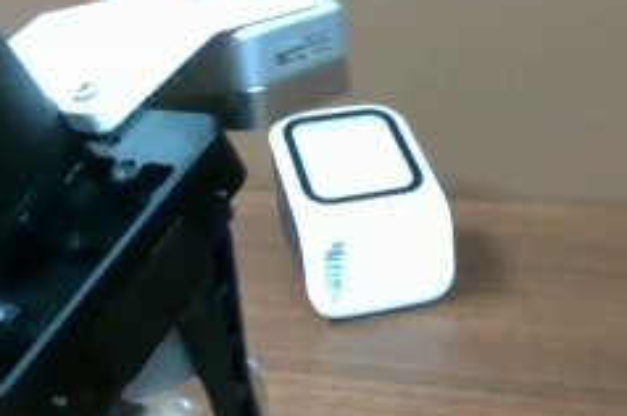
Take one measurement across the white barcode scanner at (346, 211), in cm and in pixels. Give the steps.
True span ≈ 9.1 cm
Edge pixels: (286, 223), (441, 193)
Apparent span = √((441 - 286)² + (223 - 193)²) = 158 px
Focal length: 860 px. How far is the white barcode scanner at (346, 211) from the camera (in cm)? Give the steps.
Distance from the camera = focal length × true span / apparent span = 860 × 9.1 / 158 = 49.5 cm
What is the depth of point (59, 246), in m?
0.14
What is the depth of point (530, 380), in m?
0.43
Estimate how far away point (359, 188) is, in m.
0.50
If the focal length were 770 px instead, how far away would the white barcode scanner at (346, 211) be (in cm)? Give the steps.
Distance from the camera = focal length × true span / apparent span = 770 × 9.1 / 158 = 44.3 cm
